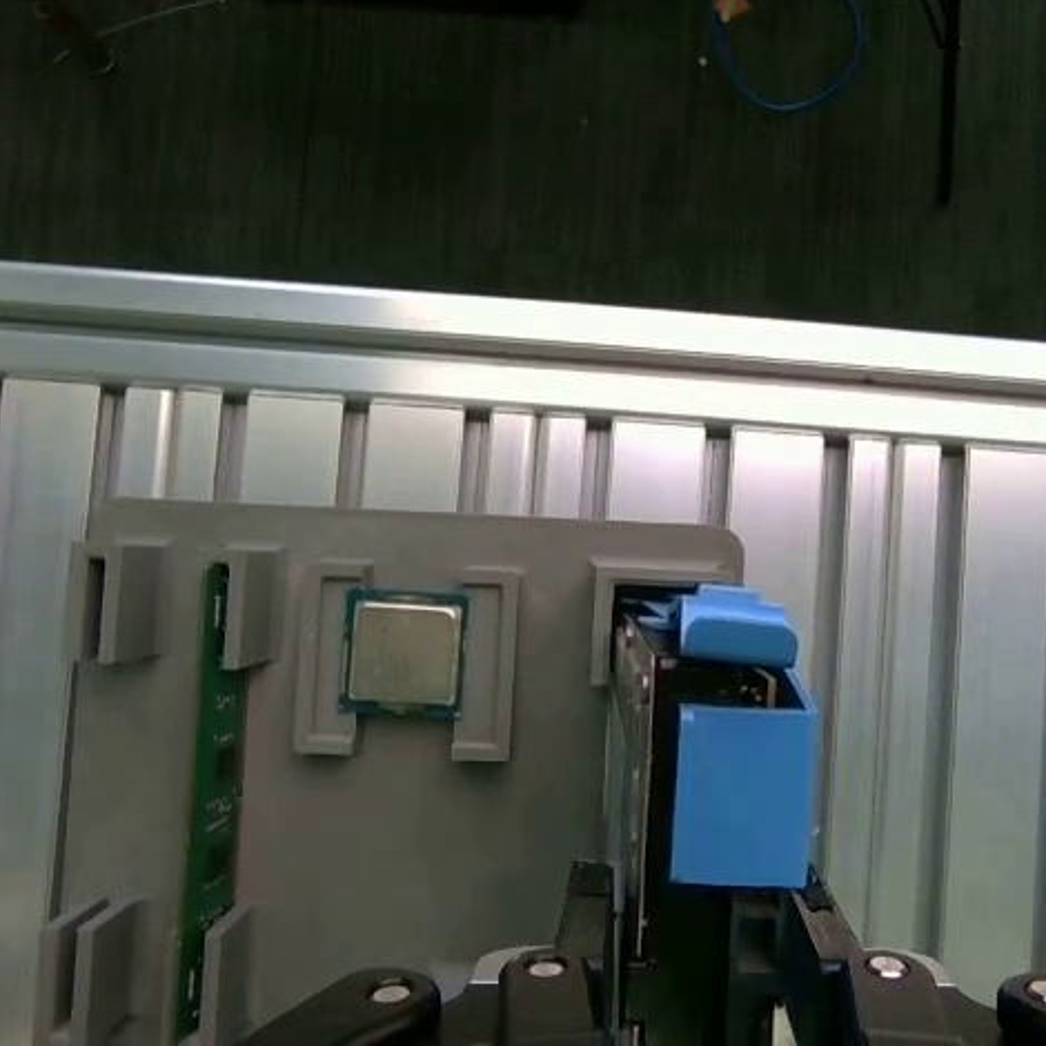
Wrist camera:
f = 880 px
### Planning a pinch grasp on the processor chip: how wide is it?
3.4 centimetres

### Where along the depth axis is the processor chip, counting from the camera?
26.2 centimetres

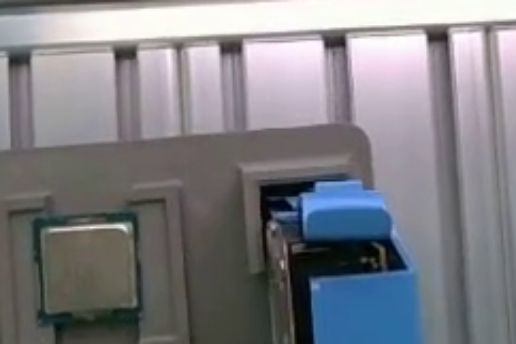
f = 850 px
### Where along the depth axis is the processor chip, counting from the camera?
29.0 centimetres

